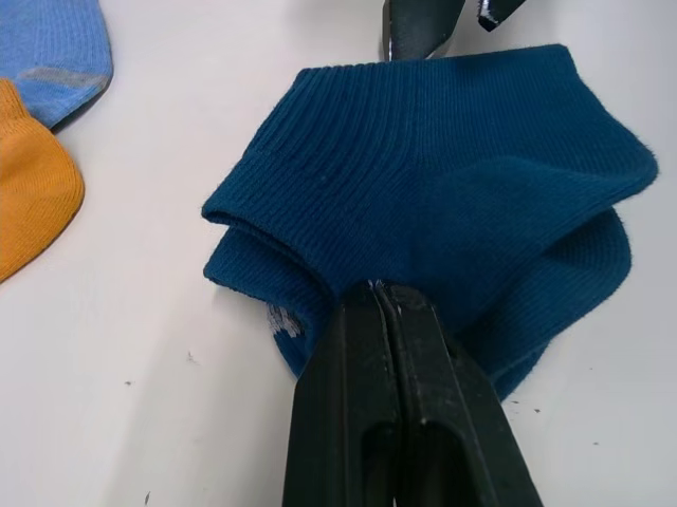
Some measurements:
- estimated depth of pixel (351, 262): 3.7 inches
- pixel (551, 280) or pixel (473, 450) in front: pixel (473, 450)
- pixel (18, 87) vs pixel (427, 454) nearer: pixel (427, 454)
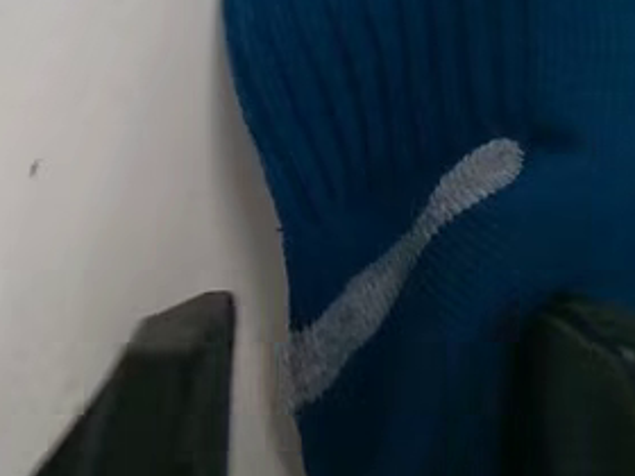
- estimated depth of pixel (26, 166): 4.8 inches
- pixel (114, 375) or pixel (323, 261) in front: pixel (114, 375)
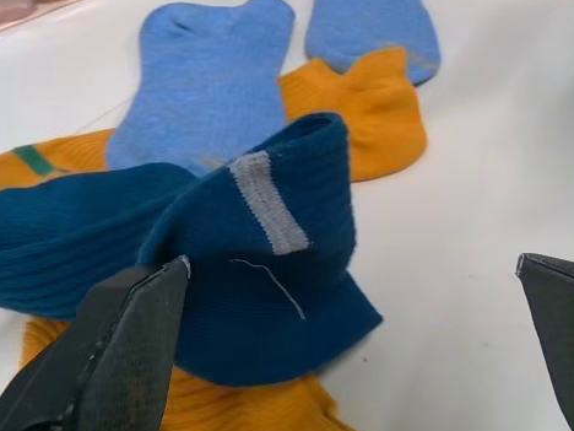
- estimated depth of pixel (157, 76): 11.1 inches
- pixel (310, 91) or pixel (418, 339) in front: pixel (418, 339)
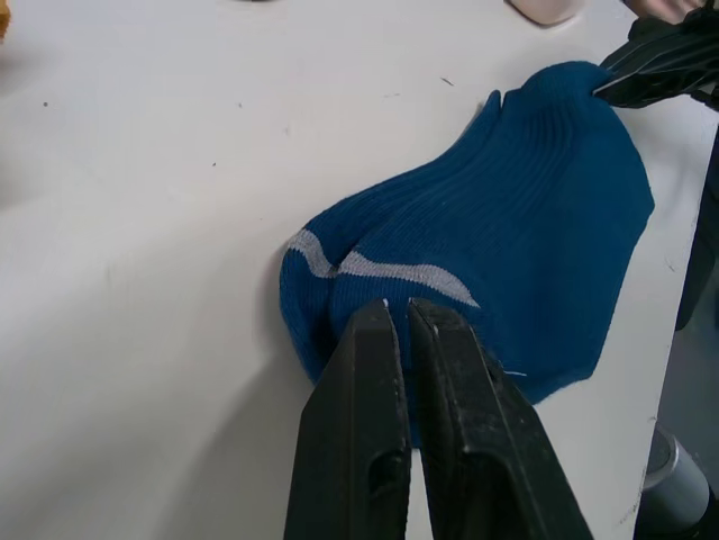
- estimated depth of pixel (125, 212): 4.5 inches
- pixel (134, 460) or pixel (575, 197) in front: pixel (134, 460)
